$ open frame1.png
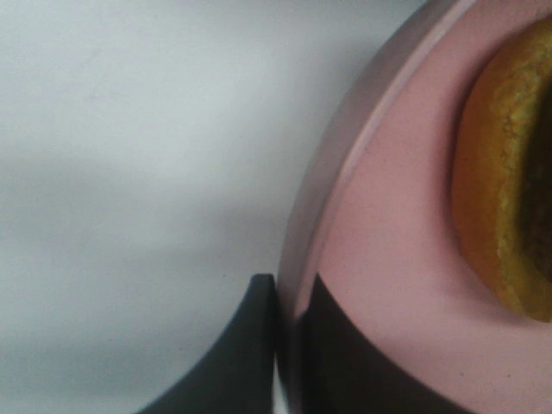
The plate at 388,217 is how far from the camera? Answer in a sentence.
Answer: The range from the camera to the plate at 388,217 is 0.125 m.
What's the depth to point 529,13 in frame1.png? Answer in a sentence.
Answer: The estimated depth of point 529,13 in frame1.png from the camera is 0.117 m.
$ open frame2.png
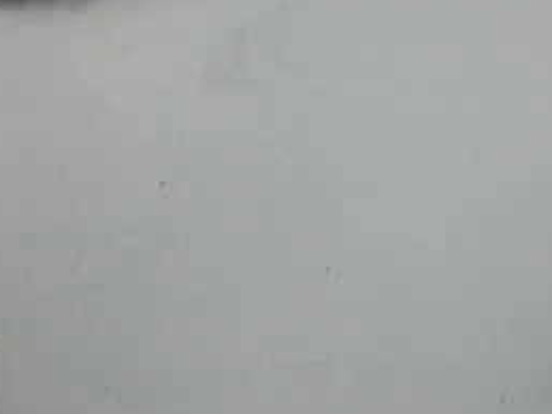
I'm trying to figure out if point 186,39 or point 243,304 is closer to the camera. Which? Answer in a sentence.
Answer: Between point 186,39 and point 243,304, the lens is nearest to point 243,304.
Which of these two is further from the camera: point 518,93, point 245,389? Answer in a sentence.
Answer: Comparing point 518,93 with point 245,389, the object at greater depth is point 518,93.
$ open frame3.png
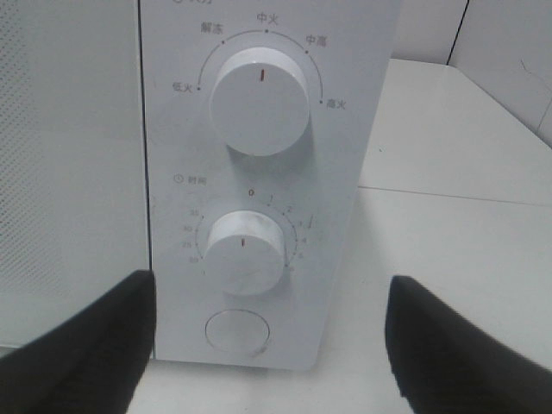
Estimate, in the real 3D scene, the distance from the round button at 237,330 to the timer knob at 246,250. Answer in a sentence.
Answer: The estimated distance from the timer knob at 246,250 to the round button at 237,330 is 0.072 m.
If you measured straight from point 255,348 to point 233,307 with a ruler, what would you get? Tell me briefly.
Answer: From point 255,348 to point 233,307 it is 0.034 m.
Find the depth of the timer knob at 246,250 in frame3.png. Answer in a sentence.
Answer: The distance from the camera to the timer knob at 246,250 in frame3.png is 0.191 m.
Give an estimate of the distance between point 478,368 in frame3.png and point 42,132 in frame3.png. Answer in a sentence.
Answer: The segment joining point 478,368 in frame3.png and point 42,132 in frame3.png has a length of 0.176 m.
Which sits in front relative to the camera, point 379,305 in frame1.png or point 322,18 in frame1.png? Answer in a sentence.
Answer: In the depth comparison of point 379,305 in frame1.png and point 322,18 in frame1.png, the closer one is point 379,305 in frame1.png.
